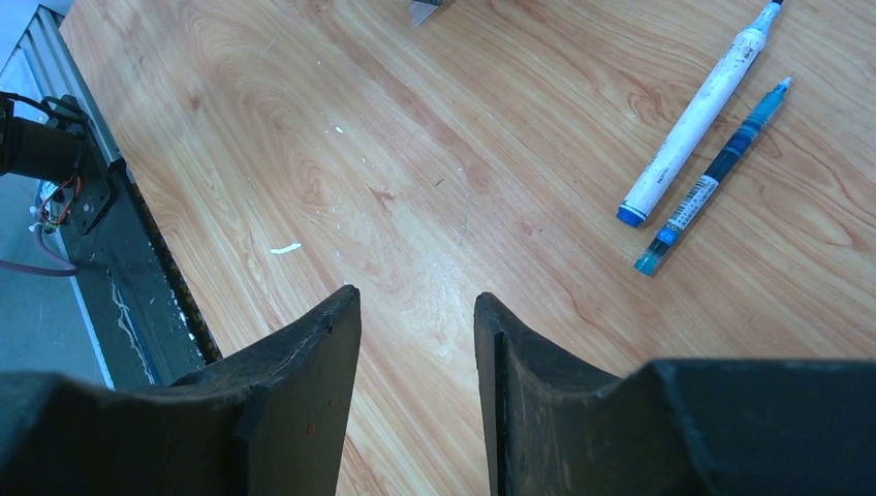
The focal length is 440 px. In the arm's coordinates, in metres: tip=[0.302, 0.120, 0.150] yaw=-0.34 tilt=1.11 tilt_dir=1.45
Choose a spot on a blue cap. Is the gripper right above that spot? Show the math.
Blue cap: pixel (628, 216)
Going straight down, the gripper lands at: (516, 311)
Error right in the picture: about 0.067 m
Error up in the picture: about 0.049 m
Picture right, in the arm's axes = (cos(yaw), sin(yaw)) = (cos(-0.34), sin(-0.34)) = (0.943, -0.333)
Picture up, in the arm's axes = (-sin(yaw), cos(yaw)) = (0.333, 0.943)
Move = error right * picture right + error up * picture up = 0.067 * (0.943, -0.333) + 0.049 * (0.333, 0.943) = (0.079, 0.024) m
Target = tip + move = (0.302, 0.120) + (0.079, 0.024) = (0.381, 0.144) m
Distance to move = sqrt(0.079^2 + 0.024^2) = 0.083 m
Lined up (within 0.02 m)? 0.083 >= 0.02, so no
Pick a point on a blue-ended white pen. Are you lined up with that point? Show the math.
Blue-ended white pen: pixel (749, 41)
Going straight down, the gripper lands at: (516, 311)
Error right in the picture: about 0.131 m
Error up in the picture: about 0.132 m
Picture right, in the arm's axes = (cos(yaw), sin(yaw)) = (cos(-0.34), sin(-0.34)) = (0.943, -0.333)
Picture up, in the arm's axes = (-sin(yaw), cos(yaw)) = (0.333, 0.943)
Move = error right * picture right + error up * picture up = 0.131 * (0.943, -0.333) + 0.132 * (0.333, 0.943) = (0.167, 0.081) m
Target = tip + move = (0.302, 0.120) + (0.167, 0.081) = (0.469, 0.201) m
Distance to move = sqrt(0.167^2 + 0.081^2) = 0.186 m
Lined up (within 0.02 m)? 0.186 >= 0.02, so no
